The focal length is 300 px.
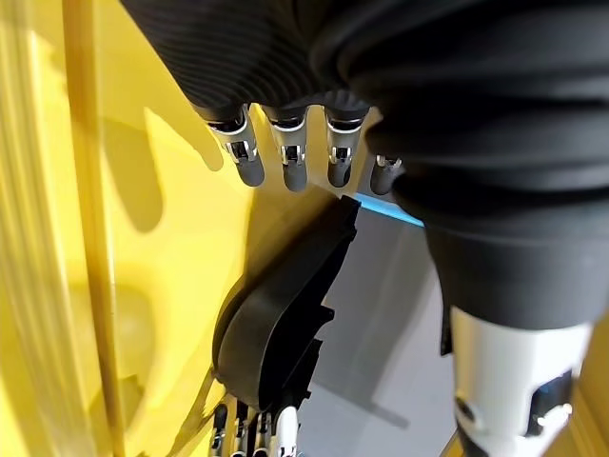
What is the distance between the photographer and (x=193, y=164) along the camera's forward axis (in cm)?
16.7

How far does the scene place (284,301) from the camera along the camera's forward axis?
262 mm

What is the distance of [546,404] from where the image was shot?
6.1 centimetres

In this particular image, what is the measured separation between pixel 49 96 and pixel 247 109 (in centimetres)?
6.9

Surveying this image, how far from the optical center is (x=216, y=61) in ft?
0.253

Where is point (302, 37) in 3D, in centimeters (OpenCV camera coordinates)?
(-0.2, -4.3, 6.1)

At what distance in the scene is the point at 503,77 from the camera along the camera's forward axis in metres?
0.041

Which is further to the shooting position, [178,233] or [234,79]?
[178,233]

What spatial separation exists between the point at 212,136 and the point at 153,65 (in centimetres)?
4.6

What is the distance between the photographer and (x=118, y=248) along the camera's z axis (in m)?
0.142

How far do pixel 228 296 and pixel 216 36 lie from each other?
0.210 meters

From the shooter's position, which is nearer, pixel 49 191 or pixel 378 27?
pixel 378 27

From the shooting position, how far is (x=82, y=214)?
12.2 centimetres

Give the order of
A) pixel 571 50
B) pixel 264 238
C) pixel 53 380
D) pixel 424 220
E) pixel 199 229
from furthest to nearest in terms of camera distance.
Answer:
pixel 264 238 → pixel 199 229 → pixel 53 380 → pixel 424 220 → pixel 571 50

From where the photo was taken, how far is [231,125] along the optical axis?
119mm

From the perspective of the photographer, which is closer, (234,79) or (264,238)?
(234,79)

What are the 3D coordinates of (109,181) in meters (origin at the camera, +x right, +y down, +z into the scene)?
(-0.085, -0.027, 0.127)

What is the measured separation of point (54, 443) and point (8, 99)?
6.80 inches

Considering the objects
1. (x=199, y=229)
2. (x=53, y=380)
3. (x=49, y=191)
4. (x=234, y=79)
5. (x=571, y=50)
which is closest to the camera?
(x=571, y=50)

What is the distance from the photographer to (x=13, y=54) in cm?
9.3

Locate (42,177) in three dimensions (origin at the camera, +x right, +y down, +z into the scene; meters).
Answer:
(-0.099, -0.025, 0.109)

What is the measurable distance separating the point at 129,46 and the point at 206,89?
0.185 feet

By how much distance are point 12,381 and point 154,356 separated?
68mm
